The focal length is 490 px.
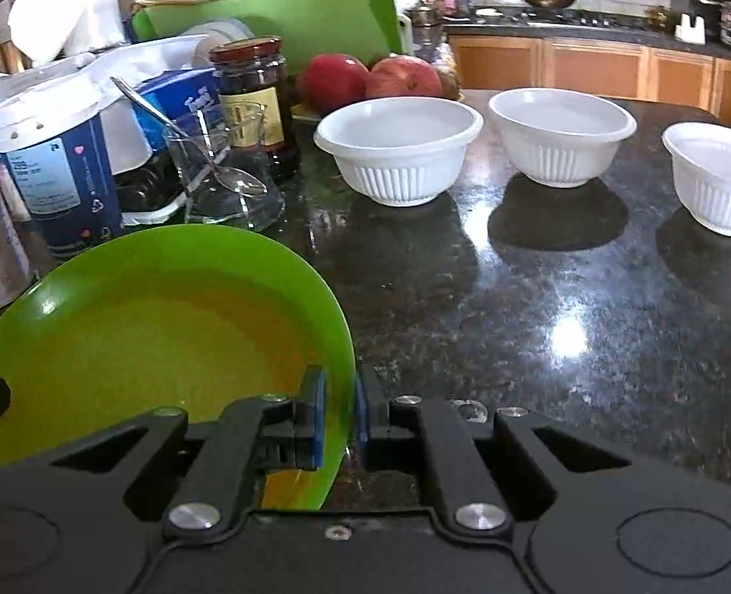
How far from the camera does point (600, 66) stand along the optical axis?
2030mm

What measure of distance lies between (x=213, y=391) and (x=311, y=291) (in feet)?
0.162

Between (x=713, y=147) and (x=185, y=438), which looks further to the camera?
(x=713, y=147)

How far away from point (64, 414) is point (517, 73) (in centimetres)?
247.8

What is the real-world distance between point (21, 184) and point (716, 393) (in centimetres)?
42.0

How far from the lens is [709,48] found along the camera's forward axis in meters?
1.748

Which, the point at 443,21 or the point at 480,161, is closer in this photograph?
the point at 480,161

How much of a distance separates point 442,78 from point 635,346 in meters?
0.401

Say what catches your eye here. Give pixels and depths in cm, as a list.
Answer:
- green plate [147, 339]: 18.0 cm
- dark granite counter [558, 326]: 24.7 cm

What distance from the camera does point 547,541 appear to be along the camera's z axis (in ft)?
0.169

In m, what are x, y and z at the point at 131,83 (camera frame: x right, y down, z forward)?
(-0.213, -0.192, 0.377)

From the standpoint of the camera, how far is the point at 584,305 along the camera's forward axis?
257 millimetres

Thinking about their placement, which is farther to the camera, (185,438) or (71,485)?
(185,438)

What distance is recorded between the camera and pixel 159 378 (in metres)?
0.168

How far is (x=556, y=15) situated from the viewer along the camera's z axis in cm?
213.6

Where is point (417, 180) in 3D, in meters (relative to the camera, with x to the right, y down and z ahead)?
(0.036, -0.080, 0.328)

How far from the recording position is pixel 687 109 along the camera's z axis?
0.527 metres

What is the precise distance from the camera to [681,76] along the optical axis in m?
1.912
